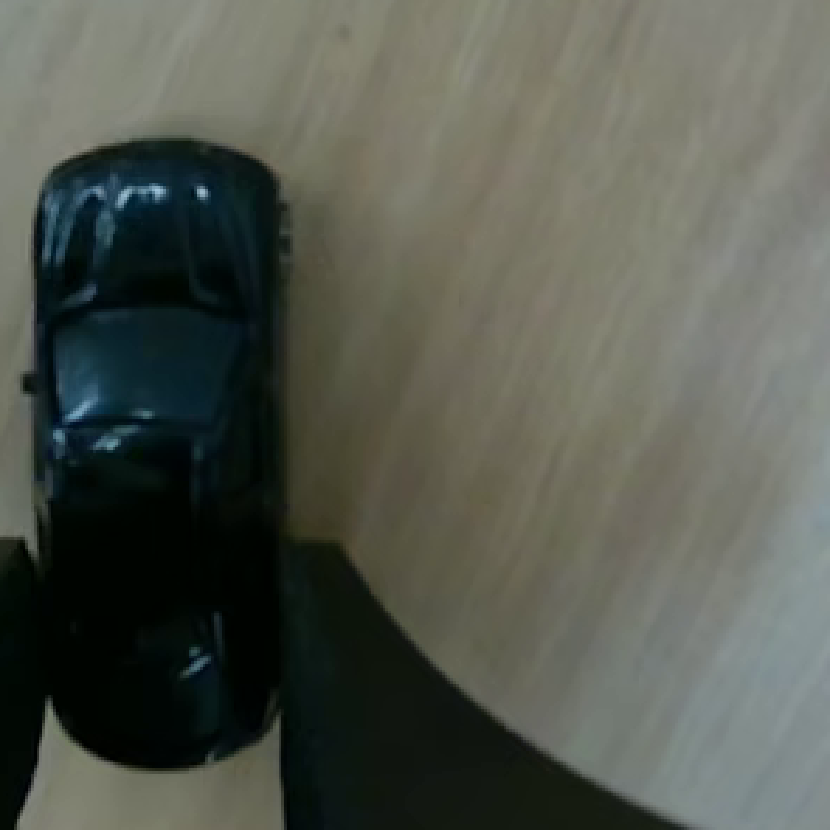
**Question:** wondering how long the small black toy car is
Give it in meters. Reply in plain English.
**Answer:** Somewhere around 0.067 meters.

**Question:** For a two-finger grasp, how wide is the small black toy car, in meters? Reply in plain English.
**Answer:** Maybe 0.026 meters.

